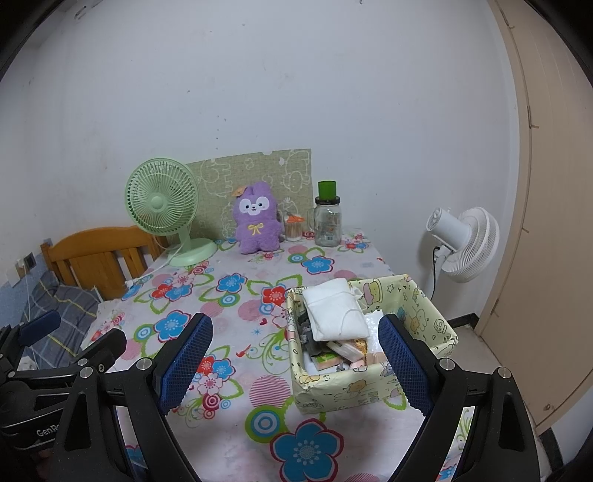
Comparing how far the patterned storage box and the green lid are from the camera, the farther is the green lid.
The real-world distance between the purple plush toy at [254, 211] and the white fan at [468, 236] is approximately 713 mm.
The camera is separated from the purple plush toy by 651 mm.
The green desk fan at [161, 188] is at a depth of 487 mm.
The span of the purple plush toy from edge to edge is 124 mm.
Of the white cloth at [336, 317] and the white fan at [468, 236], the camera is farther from the white fan.
